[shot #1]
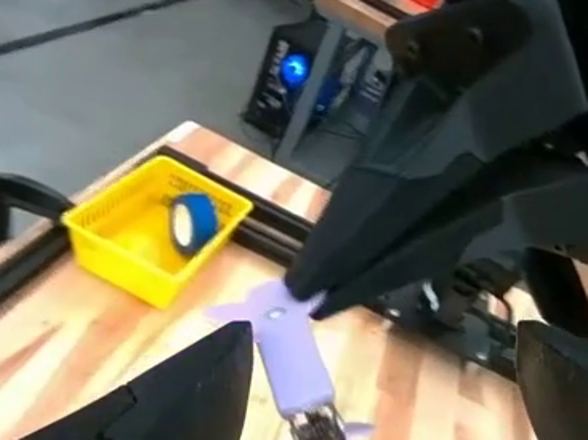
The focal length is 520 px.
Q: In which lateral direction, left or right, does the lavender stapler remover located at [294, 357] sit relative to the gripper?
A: left
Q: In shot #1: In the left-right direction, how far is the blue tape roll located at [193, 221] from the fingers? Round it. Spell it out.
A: left: fifteen centimetres
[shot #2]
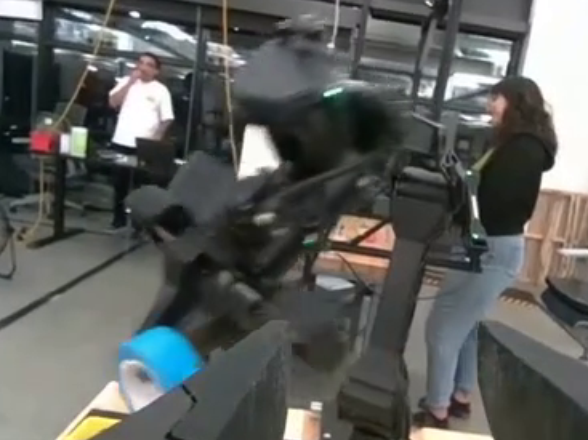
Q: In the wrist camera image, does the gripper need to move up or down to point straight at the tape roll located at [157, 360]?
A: down
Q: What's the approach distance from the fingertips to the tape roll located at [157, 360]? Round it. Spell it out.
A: seventeen centimetres
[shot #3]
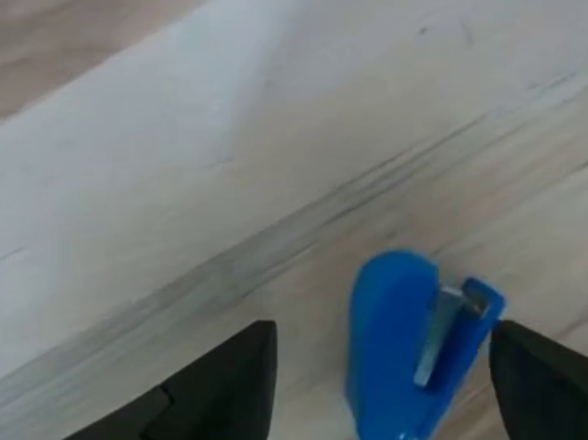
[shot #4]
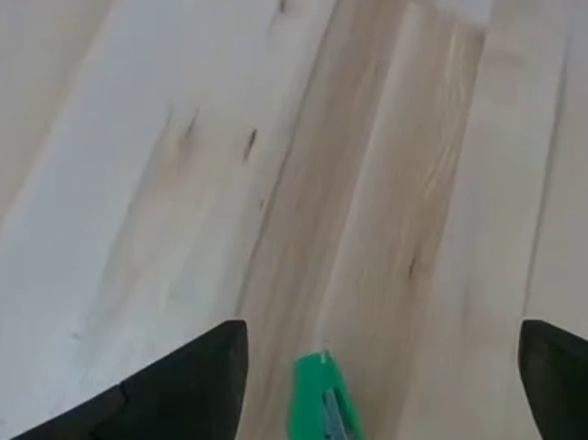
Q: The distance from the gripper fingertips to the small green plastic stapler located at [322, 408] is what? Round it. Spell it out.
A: nine centimetres
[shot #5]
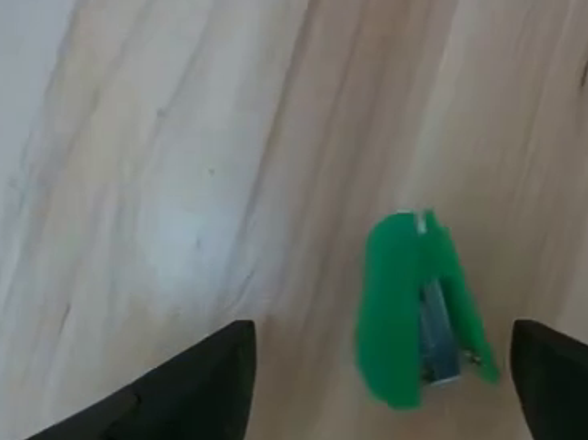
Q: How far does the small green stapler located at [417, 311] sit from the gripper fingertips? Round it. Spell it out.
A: one centimetre
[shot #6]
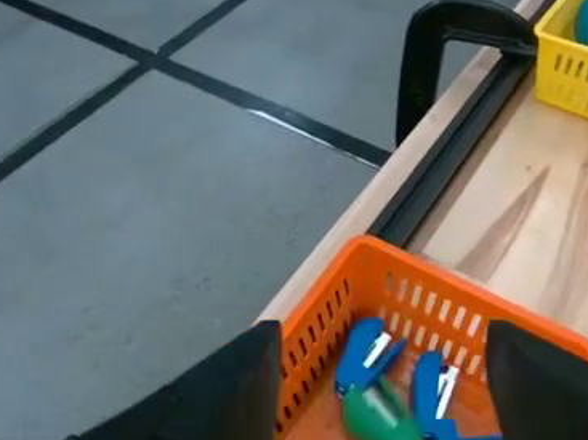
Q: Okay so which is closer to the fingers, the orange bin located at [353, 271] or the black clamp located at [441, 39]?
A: the orange bin
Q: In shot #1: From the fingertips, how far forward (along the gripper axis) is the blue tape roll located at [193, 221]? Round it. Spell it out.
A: thirty-nine centimetres
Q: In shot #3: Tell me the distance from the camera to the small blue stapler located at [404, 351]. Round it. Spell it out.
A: eleven centimetres
